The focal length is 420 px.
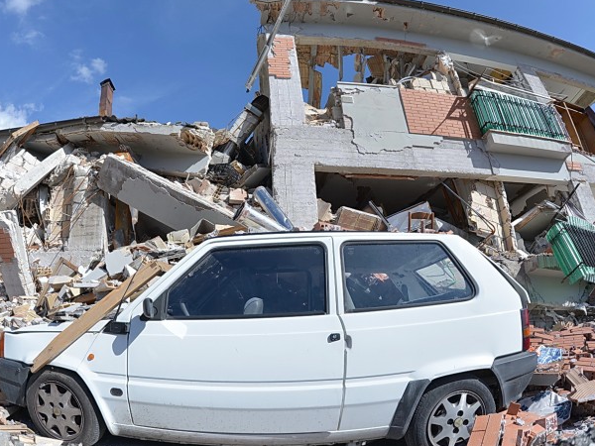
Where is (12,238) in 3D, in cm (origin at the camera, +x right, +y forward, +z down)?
(-518, 756, 28)

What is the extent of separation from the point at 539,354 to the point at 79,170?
9105 millimetres

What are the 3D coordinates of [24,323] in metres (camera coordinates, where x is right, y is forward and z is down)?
(-3.94, 6.02, 1.45)

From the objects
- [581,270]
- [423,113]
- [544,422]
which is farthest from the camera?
[423,113]

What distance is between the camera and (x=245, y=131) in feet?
40.7

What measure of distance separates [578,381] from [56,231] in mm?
9463

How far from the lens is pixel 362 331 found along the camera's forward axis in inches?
119

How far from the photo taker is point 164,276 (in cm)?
327

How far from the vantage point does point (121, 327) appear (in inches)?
123

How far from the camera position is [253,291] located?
3.23m

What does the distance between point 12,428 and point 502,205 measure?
10937mm

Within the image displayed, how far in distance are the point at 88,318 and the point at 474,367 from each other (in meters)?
2.96

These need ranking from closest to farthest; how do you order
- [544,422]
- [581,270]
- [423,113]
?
[544,422], [581,270], [423,113]

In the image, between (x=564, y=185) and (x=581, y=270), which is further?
(x=564, y=185)

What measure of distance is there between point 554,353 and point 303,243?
3.29 m

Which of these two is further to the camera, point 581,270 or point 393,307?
point 581,270

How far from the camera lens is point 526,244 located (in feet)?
38.4

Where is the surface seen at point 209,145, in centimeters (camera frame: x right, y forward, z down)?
(-226, 1083, -200)

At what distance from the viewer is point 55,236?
9.07 metres

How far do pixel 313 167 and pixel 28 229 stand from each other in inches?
255

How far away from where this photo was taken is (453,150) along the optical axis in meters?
10.8

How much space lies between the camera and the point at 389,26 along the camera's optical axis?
41.8ft
